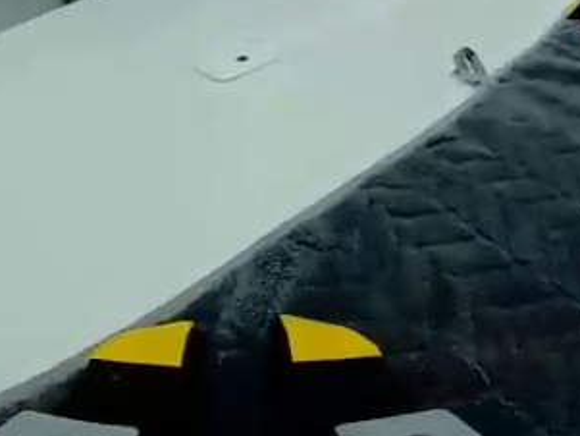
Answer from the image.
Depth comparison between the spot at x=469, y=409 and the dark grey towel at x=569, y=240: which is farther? the dark grey towel at x=569, y=240
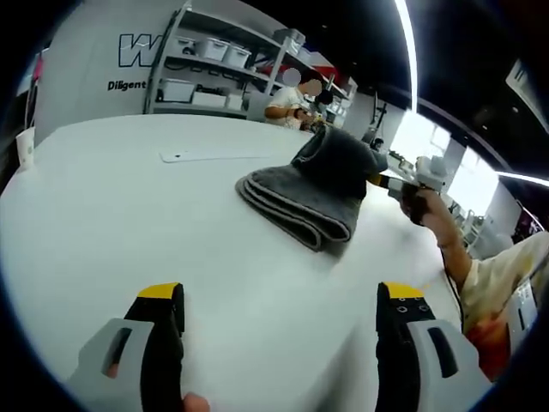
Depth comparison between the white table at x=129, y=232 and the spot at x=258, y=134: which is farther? the spot at x=258, y=134
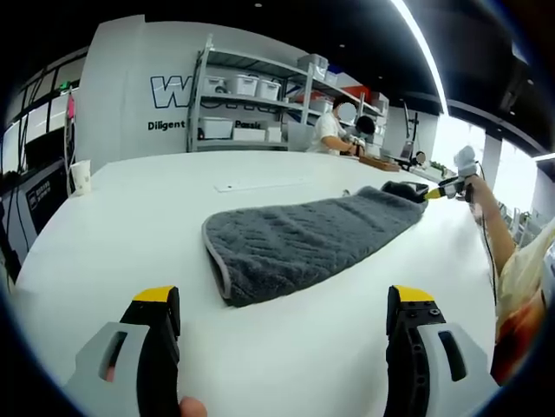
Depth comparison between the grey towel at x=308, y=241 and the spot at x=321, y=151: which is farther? the spot at x=321, y=151
